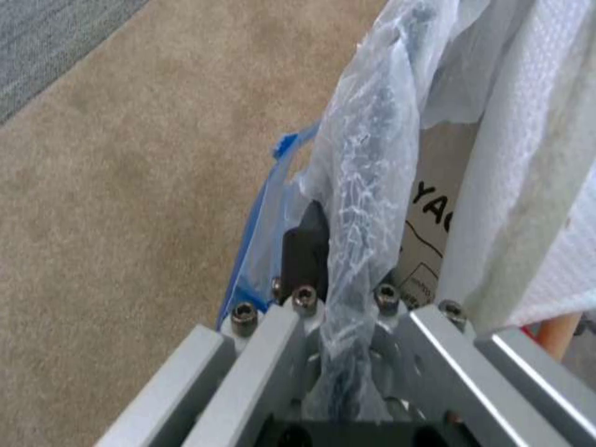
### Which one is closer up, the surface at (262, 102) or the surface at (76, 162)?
The surface at (76, 162) is the nearer one.

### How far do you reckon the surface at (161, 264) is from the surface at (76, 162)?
Straight line: 6.5 in.

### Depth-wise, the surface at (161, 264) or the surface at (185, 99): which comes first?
The surface at (161, 264) is closest.

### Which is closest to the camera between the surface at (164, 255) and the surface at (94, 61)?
I'd say the surface at (164, 255).

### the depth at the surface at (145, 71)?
That's 19.1 in.

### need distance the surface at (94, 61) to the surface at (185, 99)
Straight line: 6.0 in.

